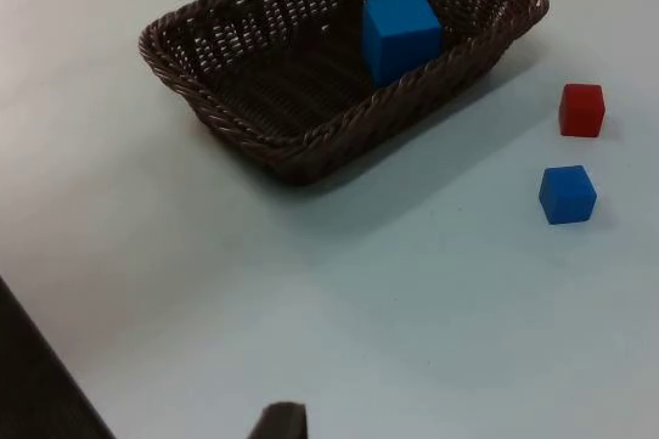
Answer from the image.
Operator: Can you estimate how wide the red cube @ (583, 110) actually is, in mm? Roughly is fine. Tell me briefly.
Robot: Somewhere near 33 millimetres.
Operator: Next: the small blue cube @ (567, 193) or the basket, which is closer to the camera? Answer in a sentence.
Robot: Pretty sure it's the small blue cube.
